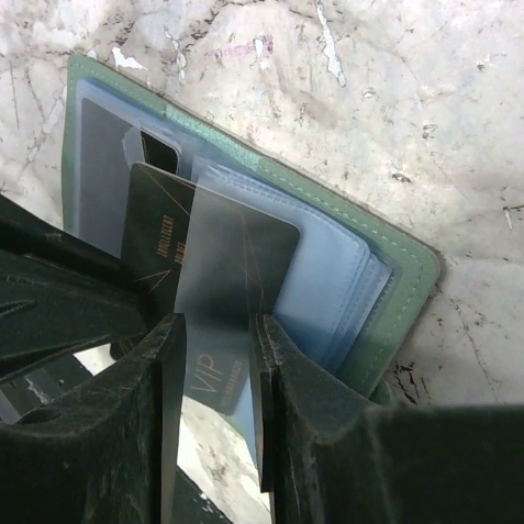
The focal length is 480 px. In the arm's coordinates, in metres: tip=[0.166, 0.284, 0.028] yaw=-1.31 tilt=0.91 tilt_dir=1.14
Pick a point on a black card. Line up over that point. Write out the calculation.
Black card: pixel (209, 249)
Spot straight below the gripper: (232, 316)
Gap right in the image ≈ -0.008 m
Gap up in the image ≈ 0.022 m
Image right, in the arm's axes = (cos(yaw), sin(yaw)) = (cos(-1.31), sin(-1.31)) = (0.258, -0.966)
Image up, in the arm's axes = (-sin(yaw), cos(yaw)) = (0.966, 0.258)
Move = gap right × image right + gap up × image up = -0.008 × (0.258, -0.966) + 0.022 × (0.966, 0.258) = (0.019, 0.013) m
Goal = tip + move = (0.166, 0.284) + (0.019, 0.013) = (0.185, 0.297) m
Length of the move = √(0.019² + 0.013²) = 0.023 m
Lined up to begin with (within 0.02 m)? 0.023 ≥ 0.02, so no
